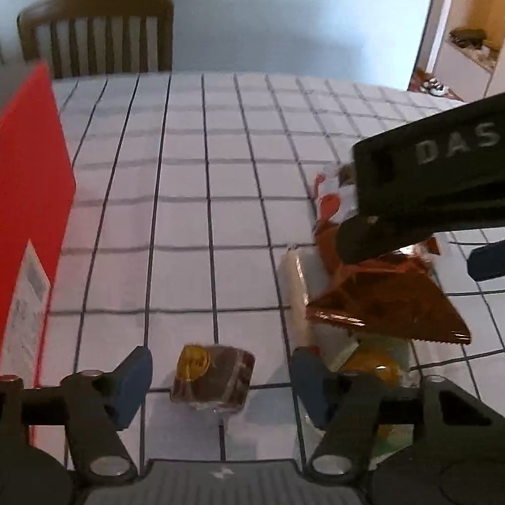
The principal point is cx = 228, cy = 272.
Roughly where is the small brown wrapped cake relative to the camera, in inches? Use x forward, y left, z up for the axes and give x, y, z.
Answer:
(6.3, 0.1, -1.9)
